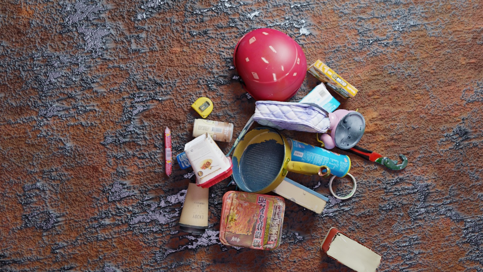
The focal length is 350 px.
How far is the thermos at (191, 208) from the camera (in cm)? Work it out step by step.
Opposite edges: (205, 188), (193, 234)
Actual span across the view ≈ 14.1 cm
Span in pixels = √((205 - 193)² + (234 - 188)²) = 48 px
Distance = focal length · actual span / span in pixels = 350 · 14.1 / 48 = 102.8 cm
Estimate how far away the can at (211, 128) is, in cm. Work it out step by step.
Opposite edges: (193, 127), (232, 133)
Actual span across the view ≈ 11.9 cm
Span in pixels = √((232 - 193)² + (133 - 127)²) = 39 px
Distance = focal length · actual span / span in pixels = 350 · 11.9 / 39 = 106.8 cm
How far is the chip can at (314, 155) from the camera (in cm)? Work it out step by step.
Opposite edges: (291, 150), (350, 168)
Actual span across the view ≈ 18.2 cm
Span in pixels = √((350 - 291)² + (168 - 150)²) = 62 px
Distance = focal length · actual span / span in pixels = 350 · 18.2 / 62 = 102.7 cm
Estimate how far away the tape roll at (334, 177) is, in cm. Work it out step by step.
Opposite edges: (328, 186), (356, 186)
Actual span across the view ≈ 8.9 cm
Span in pixels = 356 - 328 = 28 px
Distance = focal length · actual span / span in pixels = 350 · 8.9 / 28 = 111.2 cm
